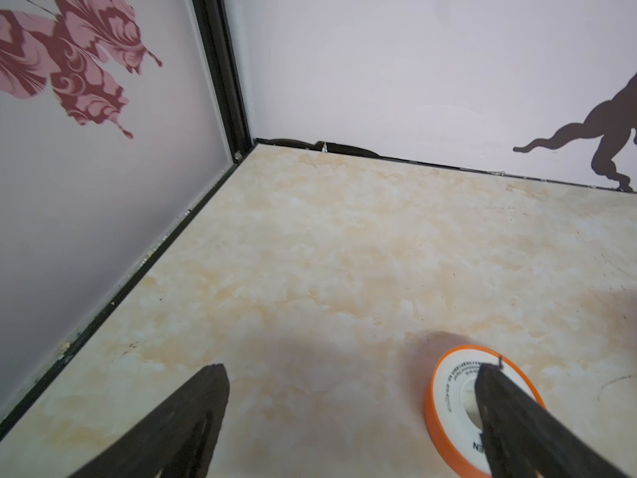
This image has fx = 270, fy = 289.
**Question:** How far is the spot at pixel (324, 205) from where the picture was taken? Report lengths in cm.
**Answer:** 33.3 centimetres.

**Question:** In this picture, how far from the camera is the spot at pixel (563, 389)? Report lengths in cm.
**Answer:** 18.2 centimetres.

**Question:** Camera-to-spot at pixel (370, 257) range? Report lengths in cm.
**Answer:** 27.3 centimetres.

**Question:** Please compute the straight-line distance between the spot at pixel (370, 257) and the spot at pixel (253, 140). Report lengths in cm.
**Answer:** 33.9 centimetres.

**Question:** please estimate depth for the spot at pixel (192, 370)
Report lengths in cm.
**Answer:** 20.6 centimetres.

